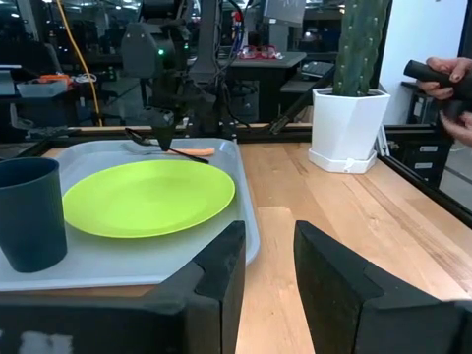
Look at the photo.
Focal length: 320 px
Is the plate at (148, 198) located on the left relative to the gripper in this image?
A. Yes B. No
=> A.
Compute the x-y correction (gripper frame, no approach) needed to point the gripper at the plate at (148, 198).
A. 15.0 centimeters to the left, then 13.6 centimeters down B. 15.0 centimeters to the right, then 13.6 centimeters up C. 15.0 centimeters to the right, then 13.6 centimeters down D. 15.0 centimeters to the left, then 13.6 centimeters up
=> A.
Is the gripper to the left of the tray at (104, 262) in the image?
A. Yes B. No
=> B.
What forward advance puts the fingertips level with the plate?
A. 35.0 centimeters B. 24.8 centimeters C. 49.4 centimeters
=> A.
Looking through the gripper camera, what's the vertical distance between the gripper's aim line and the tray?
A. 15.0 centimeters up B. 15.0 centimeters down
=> B.
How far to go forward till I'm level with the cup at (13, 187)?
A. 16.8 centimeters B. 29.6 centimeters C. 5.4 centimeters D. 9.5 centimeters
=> A.
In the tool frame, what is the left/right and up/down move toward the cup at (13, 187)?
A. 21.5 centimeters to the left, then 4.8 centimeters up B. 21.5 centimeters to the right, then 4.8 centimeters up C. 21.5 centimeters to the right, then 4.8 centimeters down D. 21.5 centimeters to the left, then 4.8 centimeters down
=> D.
